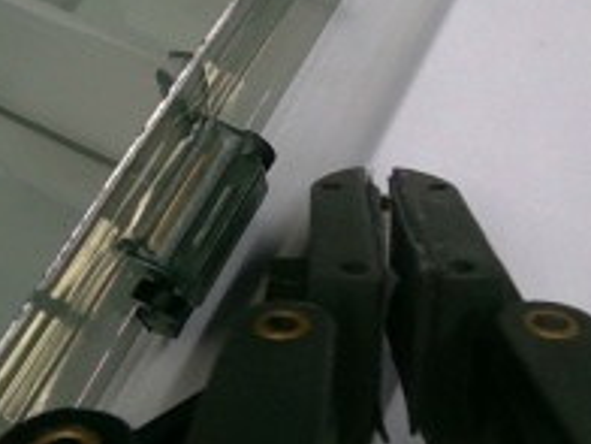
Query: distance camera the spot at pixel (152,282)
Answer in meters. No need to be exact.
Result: 0.08
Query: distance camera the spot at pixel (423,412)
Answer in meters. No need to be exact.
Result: 0.08
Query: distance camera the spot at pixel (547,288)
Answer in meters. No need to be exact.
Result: 0.11
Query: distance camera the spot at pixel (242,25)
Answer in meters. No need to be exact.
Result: 0.08
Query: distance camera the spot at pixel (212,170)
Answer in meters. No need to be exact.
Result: 0.08
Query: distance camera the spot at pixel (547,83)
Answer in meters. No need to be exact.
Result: 0.13
